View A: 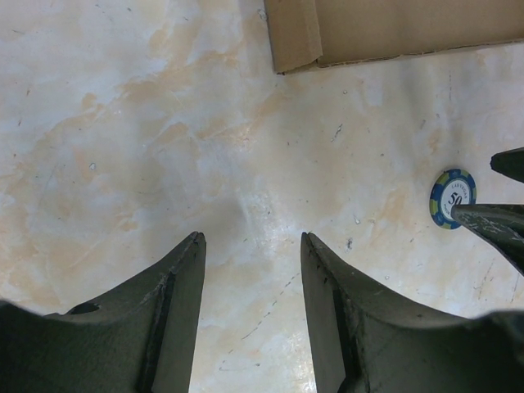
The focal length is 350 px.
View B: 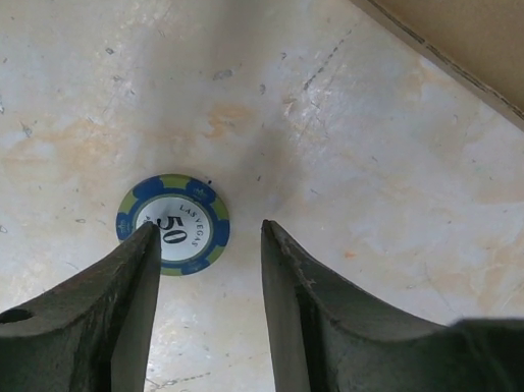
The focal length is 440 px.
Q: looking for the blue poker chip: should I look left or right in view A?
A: right
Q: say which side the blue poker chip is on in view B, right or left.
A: left
